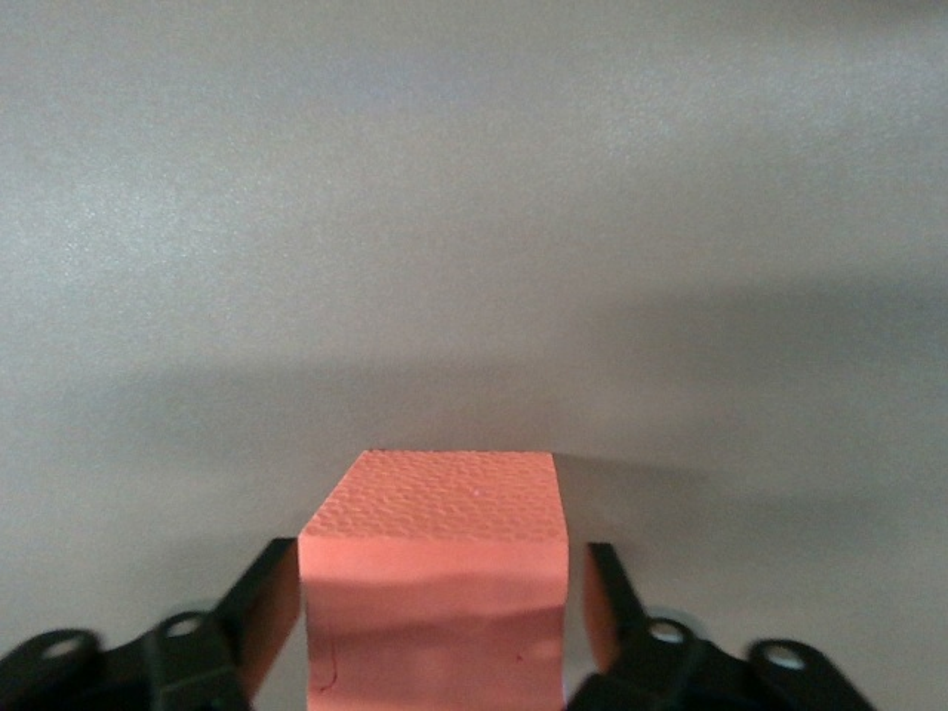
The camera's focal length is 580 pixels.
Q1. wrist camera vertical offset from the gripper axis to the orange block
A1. 0.025 metres up

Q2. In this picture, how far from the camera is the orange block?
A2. 0.121 metres

